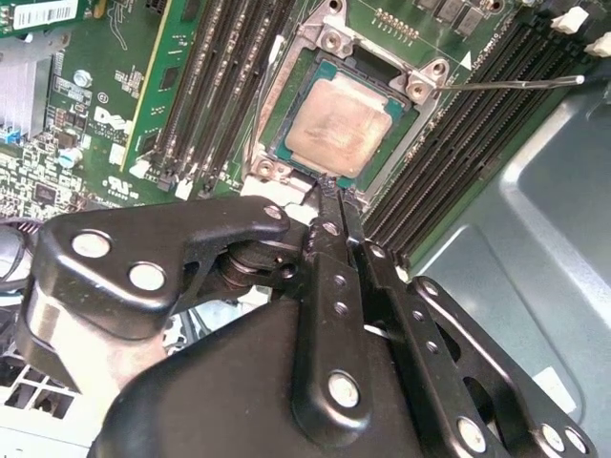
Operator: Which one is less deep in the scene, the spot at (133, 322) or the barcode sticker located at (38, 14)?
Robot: the spot at (133, 322)
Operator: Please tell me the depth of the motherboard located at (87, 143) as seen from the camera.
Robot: ~8 in
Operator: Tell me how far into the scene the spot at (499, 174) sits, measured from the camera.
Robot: ~8 in
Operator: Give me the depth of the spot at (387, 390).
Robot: ~3 in
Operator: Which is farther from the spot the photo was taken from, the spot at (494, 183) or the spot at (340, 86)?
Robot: the spot at (494, 183)
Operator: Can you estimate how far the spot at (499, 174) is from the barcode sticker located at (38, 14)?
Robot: ~8 in
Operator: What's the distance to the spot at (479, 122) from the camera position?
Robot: ~7 in
